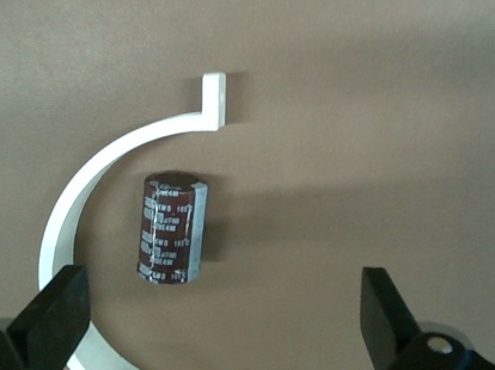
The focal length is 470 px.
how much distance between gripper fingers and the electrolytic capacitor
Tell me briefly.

Measured from the fingertips, the electrolytic capacitor is 5.1 centimetres away.

